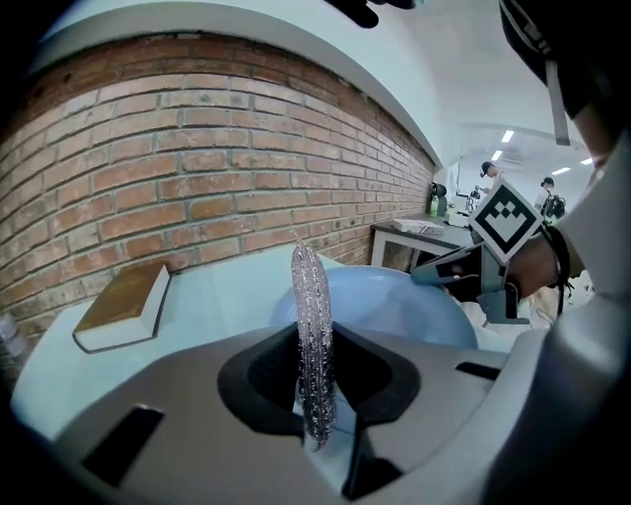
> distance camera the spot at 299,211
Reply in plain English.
Approximately 50.2 cm.
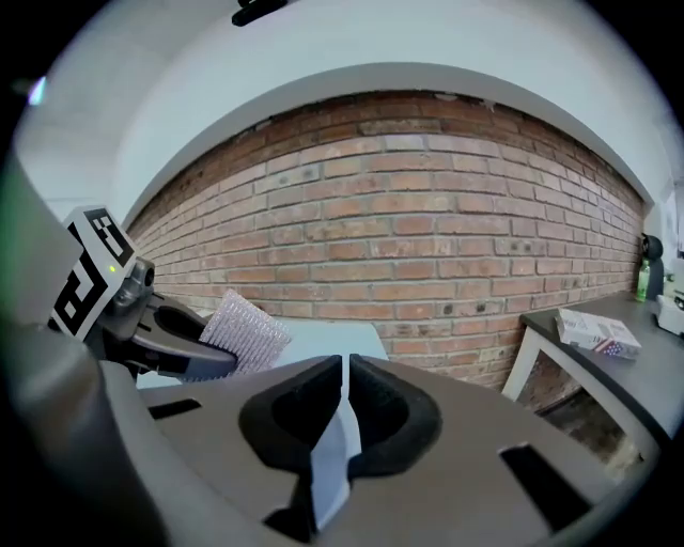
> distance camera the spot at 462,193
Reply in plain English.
Approximately 35.4 cm.
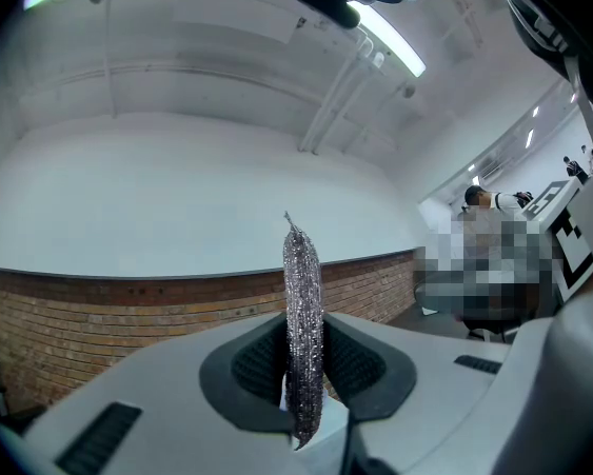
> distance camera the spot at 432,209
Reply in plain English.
Approximately 256.9 cm.
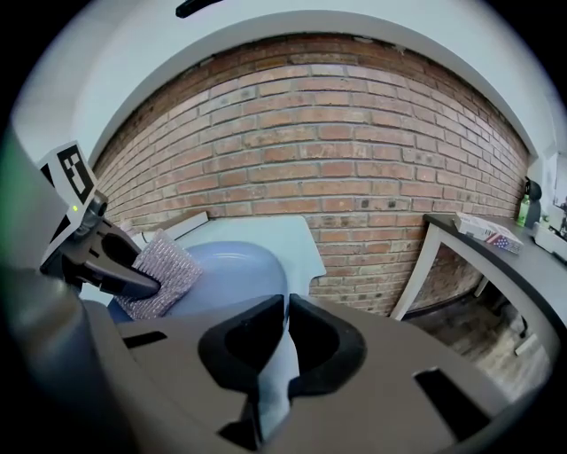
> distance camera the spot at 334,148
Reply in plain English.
Approximately 37.4 cm.
